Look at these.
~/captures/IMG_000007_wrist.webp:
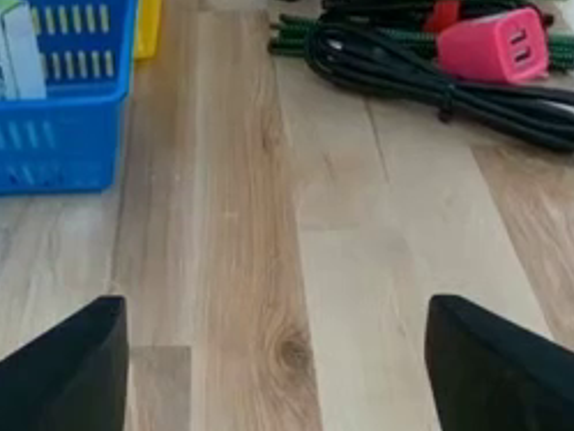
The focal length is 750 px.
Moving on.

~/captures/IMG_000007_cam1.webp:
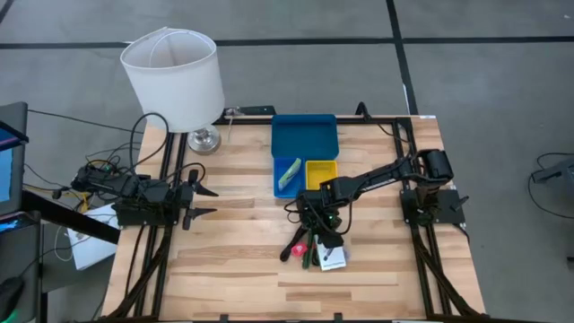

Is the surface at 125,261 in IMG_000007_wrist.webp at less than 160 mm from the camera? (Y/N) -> N
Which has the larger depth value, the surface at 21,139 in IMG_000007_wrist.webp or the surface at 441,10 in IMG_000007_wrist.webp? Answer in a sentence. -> The surface at 441,10 in IMG_000007_wrist.webp is the farther one.
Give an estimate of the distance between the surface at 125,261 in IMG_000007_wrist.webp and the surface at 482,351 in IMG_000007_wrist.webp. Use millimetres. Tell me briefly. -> Roughly 235 mm.
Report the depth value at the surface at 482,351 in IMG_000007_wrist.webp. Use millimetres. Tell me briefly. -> Approximately 90 mm.
